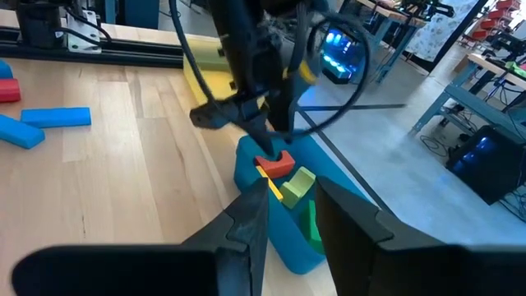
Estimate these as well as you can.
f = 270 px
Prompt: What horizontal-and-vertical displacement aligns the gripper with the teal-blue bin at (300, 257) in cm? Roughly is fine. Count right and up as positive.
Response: 3, -16

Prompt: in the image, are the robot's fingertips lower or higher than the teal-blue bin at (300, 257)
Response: higher

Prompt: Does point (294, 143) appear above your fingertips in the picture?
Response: yes

